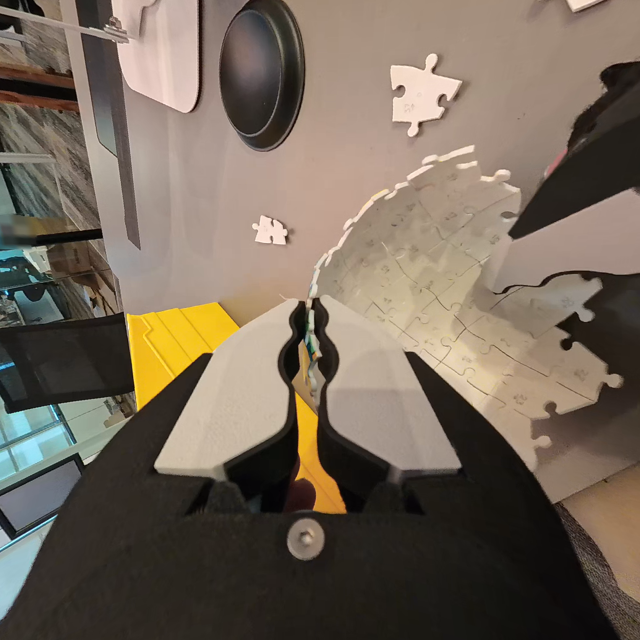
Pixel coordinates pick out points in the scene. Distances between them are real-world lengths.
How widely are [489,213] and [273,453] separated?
5.58 inches

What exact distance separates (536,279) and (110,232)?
27.13 inches

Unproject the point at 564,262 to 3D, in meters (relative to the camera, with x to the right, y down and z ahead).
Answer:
(0.079, -0.018, 0.103)

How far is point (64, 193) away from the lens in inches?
127.55

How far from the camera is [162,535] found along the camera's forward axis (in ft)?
0.157

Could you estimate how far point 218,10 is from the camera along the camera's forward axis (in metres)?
0.239

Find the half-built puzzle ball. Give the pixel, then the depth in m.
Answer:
[438, 276], 0.181 m

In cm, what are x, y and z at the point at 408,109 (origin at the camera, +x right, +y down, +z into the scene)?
(4.7, -11.4, 17.2)

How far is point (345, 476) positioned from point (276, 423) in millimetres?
20

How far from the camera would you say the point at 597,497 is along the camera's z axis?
201 millimetres

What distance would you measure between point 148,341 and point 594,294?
334 mm

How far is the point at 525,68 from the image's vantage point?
0.139m

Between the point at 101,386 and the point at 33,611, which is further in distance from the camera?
the point at 101,386

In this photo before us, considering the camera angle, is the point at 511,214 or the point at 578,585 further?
the point at 511,214

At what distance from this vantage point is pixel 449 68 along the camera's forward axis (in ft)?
0.514

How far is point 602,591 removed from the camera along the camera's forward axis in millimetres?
488

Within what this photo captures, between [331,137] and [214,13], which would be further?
[214,13]

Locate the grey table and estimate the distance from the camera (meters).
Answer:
(339,78), 0.194 meters

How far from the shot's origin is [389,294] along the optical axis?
18.5 centimetres
